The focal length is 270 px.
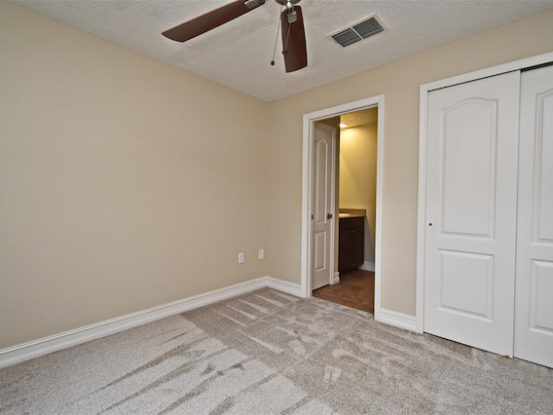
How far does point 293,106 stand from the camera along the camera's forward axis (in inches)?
138

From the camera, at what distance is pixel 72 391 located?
1.75m

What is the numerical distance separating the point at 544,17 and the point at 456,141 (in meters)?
0.97

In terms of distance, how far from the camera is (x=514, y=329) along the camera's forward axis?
2021 millimetres

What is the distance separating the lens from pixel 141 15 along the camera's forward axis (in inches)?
81.4

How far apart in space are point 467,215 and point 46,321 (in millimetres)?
3460

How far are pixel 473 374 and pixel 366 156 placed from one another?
3802 millimetres

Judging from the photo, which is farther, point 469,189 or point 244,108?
point 244,108

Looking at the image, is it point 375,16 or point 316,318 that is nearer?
point 375,16

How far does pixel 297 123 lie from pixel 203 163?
1.28 m

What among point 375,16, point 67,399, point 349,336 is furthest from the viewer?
point 349,336

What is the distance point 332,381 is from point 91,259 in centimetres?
214

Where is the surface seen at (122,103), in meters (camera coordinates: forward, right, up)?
(2.52, -1.38, 0.93)

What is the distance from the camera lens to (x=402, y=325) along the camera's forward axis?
2.54 metres

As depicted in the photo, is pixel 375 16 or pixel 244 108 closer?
pixel 375 16

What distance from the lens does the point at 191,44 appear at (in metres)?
2.43

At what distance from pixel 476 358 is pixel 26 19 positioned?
417 centimetres

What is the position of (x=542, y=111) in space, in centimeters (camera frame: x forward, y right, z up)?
(191, 193, 70)

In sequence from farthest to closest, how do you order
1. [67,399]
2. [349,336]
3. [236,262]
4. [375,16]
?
[236,262] → [349,336] → [375,16] → [67,399]

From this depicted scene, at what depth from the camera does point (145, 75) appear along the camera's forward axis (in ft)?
8.72

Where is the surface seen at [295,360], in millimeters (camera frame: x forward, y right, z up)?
(2033, 145, -1141)

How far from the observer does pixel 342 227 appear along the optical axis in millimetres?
4284

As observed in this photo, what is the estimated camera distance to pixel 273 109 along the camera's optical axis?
12.4 feet
